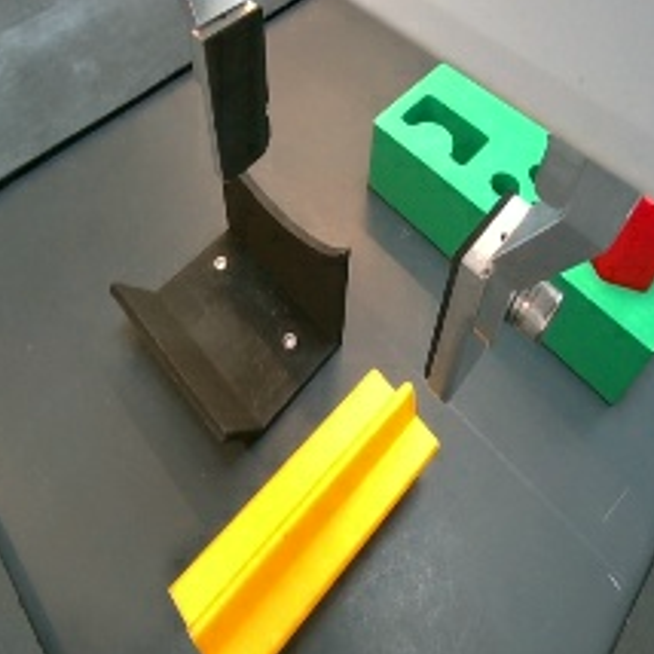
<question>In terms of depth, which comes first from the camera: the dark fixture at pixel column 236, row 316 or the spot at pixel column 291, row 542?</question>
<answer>spot at pixel column 291, row 542</answer>
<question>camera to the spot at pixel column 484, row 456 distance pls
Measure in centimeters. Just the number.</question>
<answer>31.0</answer>
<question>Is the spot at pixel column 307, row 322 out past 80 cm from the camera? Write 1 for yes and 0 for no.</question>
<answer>0</answer>
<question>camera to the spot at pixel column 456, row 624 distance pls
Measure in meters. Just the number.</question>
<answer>0.263</answer>
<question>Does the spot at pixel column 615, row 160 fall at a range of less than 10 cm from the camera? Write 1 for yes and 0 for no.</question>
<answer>1</answer>
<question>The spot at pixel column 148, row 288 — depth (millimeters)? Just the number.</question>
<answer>361</answer>
